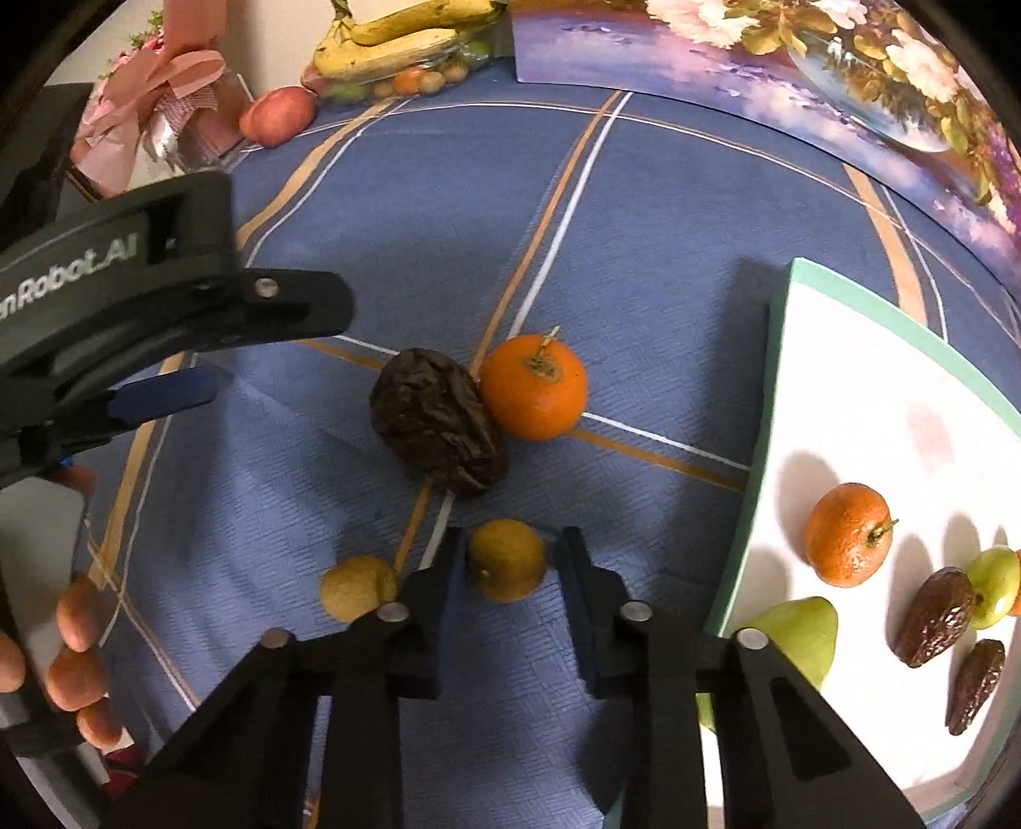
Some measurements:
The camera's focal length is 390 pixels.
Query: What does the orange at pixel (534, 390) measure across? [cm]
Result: 3.3 cm.
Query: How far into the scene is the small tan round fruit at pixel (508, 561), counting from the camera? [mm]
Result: 109 mm.
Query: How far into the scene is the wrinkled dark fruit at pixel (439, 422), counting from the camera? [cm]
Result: 11.7 cm.
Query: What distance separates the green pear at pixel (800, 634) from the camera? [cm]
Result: 7.6 cm.
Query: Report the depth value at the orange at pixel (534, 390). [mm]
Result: 115 mm.
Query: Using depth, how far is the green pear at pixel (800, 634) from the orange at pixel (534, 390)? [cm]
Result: 10.8 cm.
